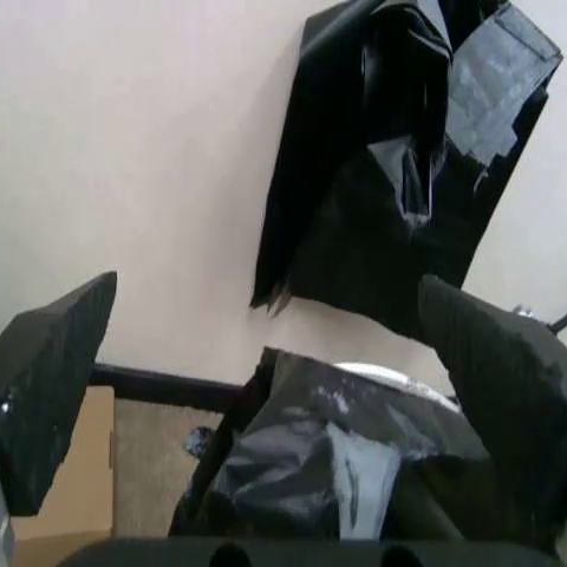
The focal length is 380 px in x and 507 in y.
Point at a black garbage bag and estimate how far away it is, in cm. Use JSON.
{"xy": [419, 95], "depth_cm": 37.2}
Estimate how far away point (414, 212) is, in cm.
38.9
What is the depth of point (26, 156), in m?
0.505
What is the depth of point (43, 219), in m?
0.540
